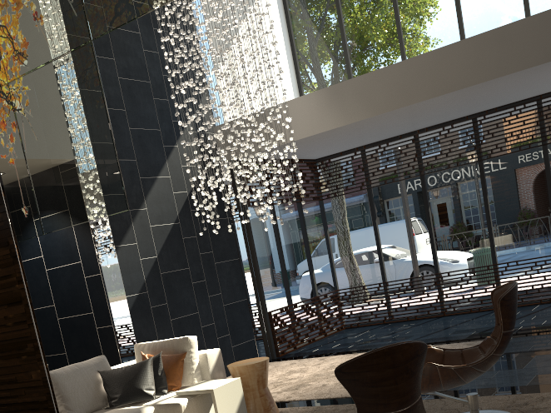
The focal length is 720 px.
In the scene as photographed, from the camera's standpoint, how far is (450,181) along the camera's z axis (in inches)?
436

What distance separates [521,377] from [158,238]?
174 inches

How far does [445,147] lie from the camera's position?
11097mm

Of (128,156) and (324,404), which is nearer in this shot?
(324,404)

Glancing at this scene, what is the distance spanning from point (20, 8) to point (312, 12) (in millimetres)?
9762

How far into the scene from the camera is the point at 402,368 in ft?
10.3

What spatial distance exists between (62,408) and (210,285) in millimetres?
3761

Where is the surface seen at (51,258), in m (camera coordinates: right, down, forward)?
(-2.50, 0.57, 8.00)

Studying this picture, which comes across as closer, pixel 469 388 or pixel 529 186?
pixel 469 388

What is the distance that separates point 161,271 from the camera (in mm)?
8464

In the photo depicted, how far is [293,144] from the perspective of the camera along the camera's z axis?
8472 mm

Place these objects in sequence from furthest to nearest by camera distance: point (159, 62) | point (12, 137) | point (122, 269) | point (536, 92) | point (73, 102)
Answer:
point (536, 92), point (159, 62), point (122, 269), point (12, 137), point (73, 102)

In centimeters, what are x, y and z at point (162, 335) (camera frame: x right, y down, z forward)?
(-131, 147, 822)

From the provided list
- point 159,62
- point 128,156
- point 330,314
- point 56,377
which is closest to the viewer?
point 56,377

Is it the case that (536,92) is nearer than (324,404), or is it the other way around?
(324,404)

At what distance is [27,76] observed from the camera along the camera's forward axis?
275cm

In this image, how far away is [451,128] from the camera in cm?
1097

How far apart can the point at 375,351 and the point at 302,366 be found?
5.80 metres

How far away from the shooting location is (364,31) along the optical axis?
11699 mm

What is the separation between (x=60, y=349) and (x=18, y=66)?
19.3ft

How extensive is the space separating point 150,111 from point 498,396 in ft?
17.7

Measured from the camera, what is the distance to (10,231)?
149cm

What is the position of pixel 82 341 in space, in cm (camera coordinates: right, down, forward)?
(-215, 148, 783)
